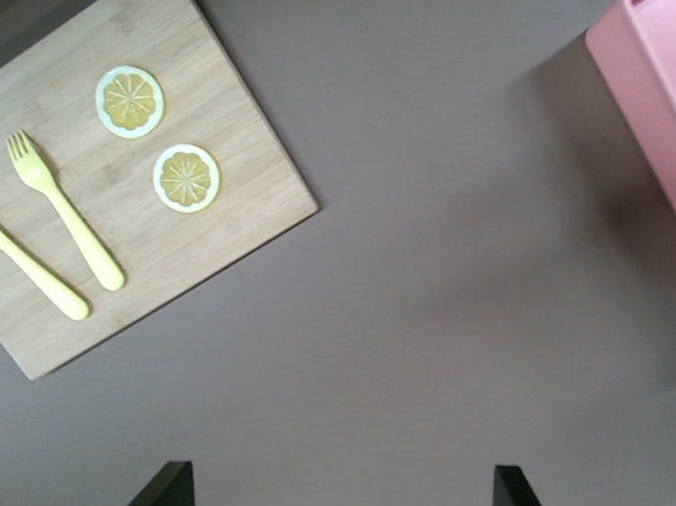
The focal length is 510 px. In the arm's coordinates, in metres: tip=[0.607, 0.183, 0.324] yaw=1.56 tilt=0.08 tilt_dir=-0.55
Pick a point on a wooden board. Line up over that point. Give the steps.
Wooden board: at (147, 25)
Where the gripper would land: (381, 287)
Offset right in the image ≈ -0.194 m
Offset up in the image ≈ 0.229 m
Image right, in the arm's axes = (cos(yaw), sin(yaw)) = (cos(1.56), sin(1.56)) = (0.011, 1.000)
Image up, in the arm's axes = (-sin(yaw), cos(yaw)) = (-1.000, 0.011)
Move = offset right × image right + offset up × image up = -0.194 × (0.011, 1.000) + 0.229 × (-1.000, 0.011) = (-0.231, -0.191) m
Target = tip + move = (0.607, 0.183) + (-0.231, -0.191) = (0.376, -0.008) m
Distance to move = √((-0.231)² + (-0.191)²) = 0.300 m
Lined up before the move (within 0.02 m)? 0.300 ≥ 0.02, so no
